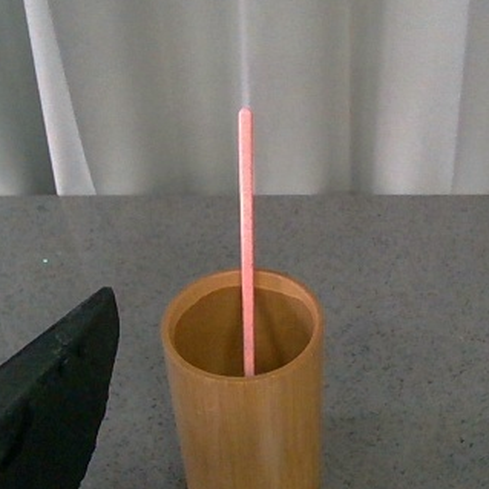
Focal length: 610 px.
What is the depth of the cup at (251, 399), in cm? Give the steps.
Physical size ≈ 7.4 cm
Edge pixels: (172, 399), (319, 399)
Size in pixels = 319 - 172 = 147 px
Distance = focal length * physical size / size in pixels = 610 * 7.4 / 147 = 30.7 cm
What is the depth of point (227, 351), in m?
0.356
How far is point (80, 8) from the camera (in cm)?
54.6
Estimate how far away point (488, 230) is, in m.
0.597
